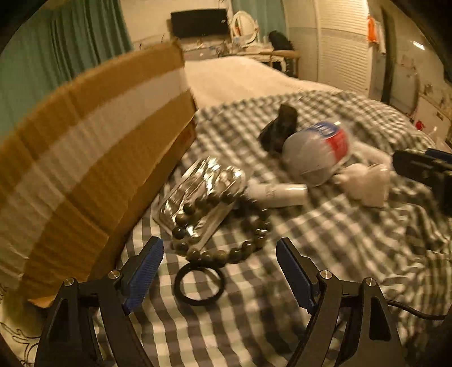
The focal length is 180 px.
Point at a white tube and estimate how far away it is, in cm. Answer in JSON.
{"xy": [278, 194], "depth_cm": 15.4}
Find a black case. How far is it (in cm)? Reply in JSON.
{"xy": [280, 130], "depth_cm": 19.6}
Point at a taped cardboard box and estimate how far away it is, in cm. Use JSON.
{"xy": [85, 158], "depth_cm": 8.7}
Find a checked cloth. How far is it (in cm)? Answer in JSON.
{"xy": [325, 254], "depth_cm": 12.0}
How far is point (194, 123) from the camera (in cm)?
23.5
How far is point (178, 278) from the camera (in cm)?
12.4
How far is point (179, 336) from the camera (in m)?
0.095
